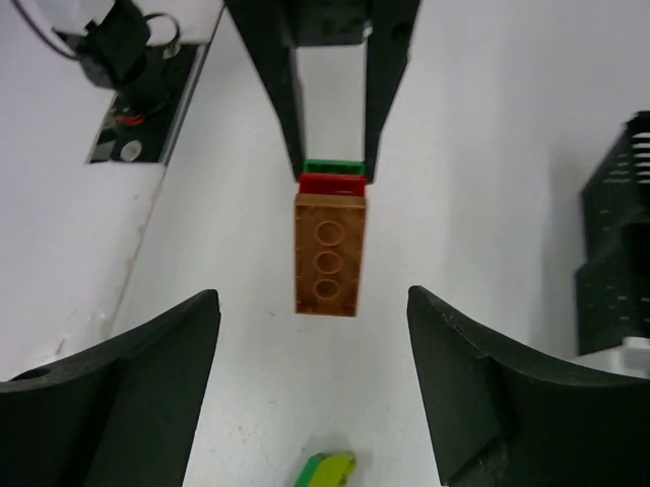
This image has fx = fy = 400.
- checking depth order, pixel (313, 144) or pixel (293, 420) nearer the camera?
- pixel (293, 420)
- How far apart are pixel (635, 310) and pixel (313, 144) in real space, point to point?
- ~341 mm
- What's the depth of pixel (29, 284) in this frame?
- ~487 mm
